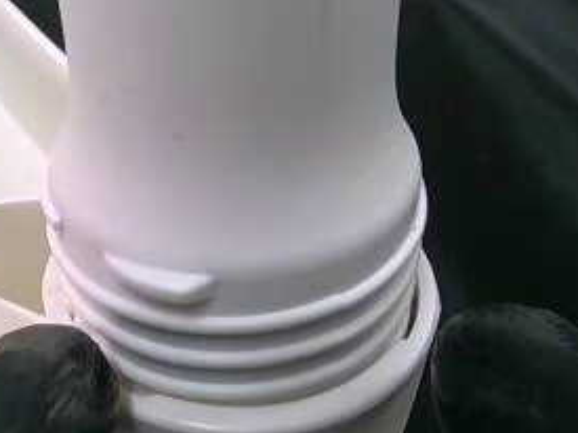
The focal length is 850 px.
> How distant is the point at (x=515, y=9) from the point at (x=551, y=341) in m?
0.187
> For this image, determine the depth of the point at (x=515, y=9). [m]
0.252
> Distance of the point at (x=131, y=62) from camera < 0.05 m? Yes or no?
no
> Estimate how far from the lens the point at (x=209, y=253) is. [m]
0.083
